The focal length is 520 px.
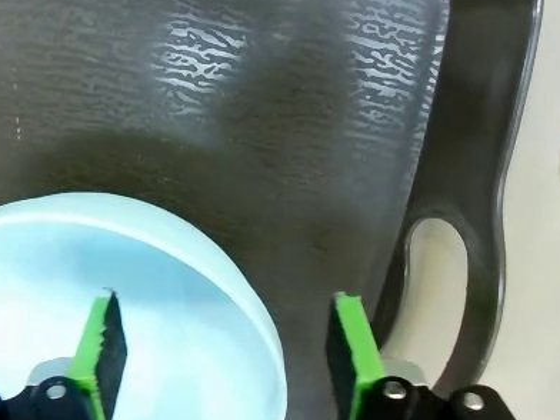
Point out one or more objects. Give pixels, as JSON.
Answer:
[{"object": "light blue bowl", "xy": [43, 317]}]

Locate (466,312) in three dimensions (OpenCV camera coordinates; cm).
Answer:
(6.1, 3.3, 16.0)

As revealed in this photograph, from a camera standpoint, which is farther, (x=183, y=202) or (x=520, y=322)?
(x=520, y=322)

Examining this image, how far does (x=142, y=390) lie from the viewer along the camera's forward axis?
16.4 centimetres

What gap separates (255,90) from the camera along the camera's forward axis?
15.7cm

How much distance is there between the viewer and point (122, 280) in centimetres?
15.8

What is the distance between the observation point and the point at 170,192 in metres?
0.170

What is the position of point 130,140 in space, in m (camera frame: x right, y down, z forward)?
(-0.048, -0.022, 0.162)

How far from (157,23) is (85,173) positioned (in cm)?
5.7

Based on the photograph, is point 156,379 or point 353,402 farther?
point 156,379

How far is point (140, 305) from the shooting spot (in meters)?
0.160

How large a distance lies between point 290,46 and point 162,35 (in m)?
0.039

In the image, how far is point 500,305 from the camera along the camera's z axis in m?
0.152

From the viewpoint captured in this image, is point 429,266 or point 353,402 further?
point 429,266

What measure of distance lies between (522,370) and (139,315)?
16.8cm

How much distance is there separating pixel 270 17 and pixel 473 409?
0.118m

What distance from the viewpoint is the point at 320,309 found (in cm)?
19.1

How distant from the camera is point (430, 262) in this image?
184 mm
